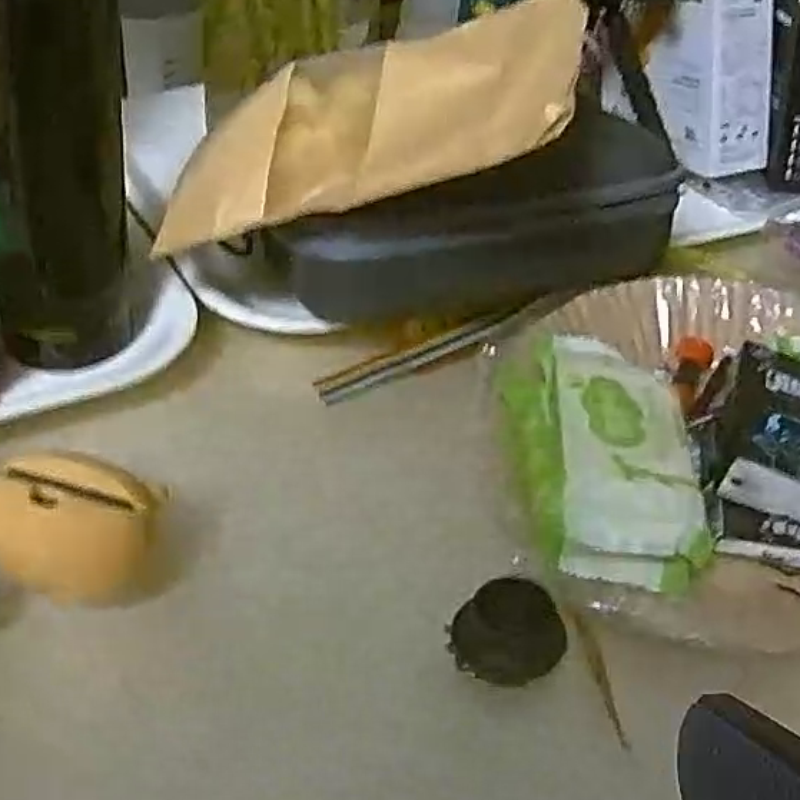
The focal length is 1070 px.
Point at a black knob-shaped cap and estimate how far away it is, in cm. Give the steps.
Location: (505, 630)
Edge pixels: (470, 676), (550, 596)
Span in the image = sqrt((550 - 470)^2 + (676 - 596)^2) = 113 px
Real span ≈ 3.9 cm
Depth = focal length * real span / span in the image = 1070 * 3.9 / 113 = 36.9 cm
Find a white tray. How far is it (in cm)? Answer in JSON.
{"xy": [88, 367], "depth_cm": 48.8}
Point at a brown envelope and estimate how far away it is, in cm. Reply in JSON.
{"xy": [391, 122], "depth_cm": 45.4}
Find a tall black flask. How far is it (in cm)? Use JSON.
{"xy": [45, 93], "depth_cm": 40.7}
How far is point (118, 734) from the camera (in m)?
0.344
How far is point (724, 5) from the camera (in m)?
0.570
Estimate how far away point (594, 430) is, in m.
0.389
